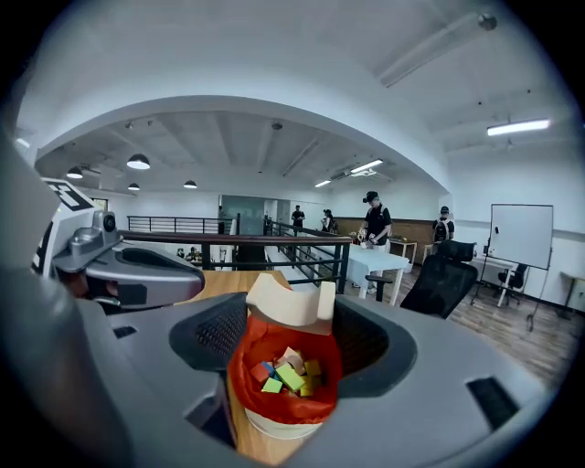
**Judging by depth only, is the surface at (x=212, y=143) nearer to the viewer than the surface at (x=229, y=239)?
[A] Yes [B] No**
B

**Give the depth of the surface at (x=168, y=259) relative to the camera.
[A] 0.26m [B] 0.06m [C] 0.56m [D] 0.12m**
D

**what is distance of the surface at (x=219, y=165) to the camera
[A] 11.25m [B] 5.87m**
B

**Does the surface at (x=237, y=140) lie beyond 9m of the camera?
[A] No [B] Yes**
A

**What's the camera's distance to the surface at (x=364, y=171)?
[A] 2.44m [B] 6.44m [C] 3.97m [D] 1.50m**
C

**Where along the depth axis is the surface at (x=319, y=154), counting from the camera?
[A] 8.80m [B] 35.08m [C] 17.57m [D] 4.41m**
D

